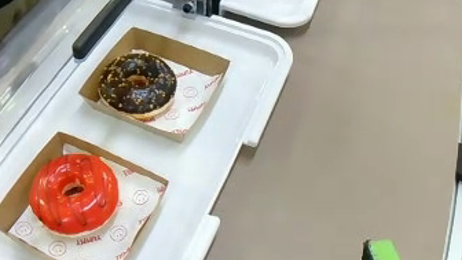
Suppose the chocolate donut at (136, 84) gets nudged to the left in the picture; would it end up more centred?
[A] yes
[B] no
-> B
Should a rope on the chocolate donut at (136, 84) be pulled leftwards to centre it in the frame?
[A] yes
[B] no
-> B
